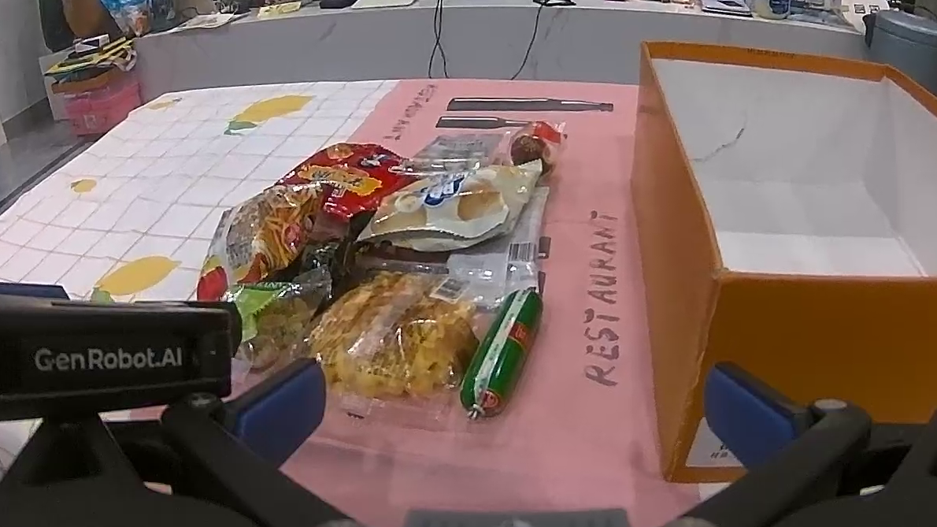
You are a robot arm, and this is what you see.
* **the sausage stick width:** 2.3 cm.
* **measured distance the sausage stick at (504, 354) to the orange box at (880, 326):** 16.8 cm.
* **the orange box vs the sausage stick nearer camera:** The orange box.
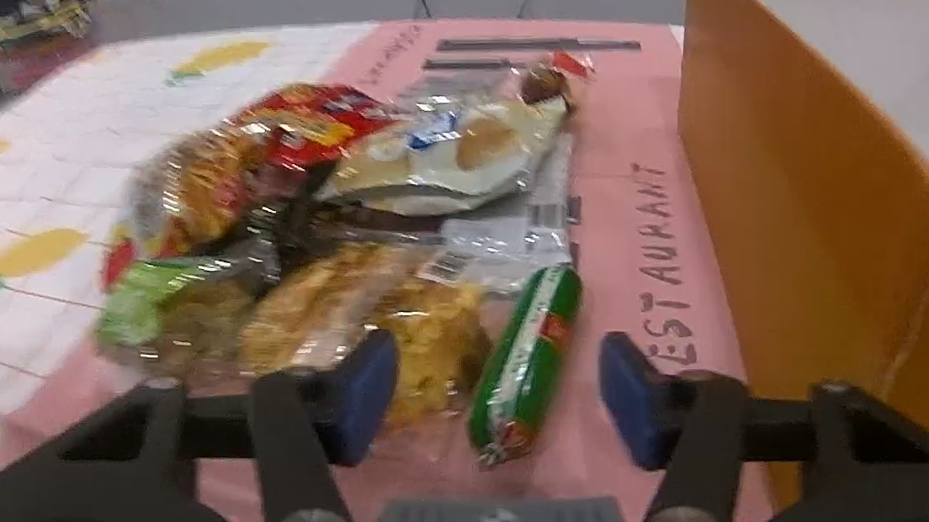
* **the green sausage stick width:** 2.2 cm.
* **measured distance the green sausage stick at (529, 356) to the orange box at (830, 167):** 10.4 cm.
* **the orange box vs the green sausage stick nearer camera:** The orange box.
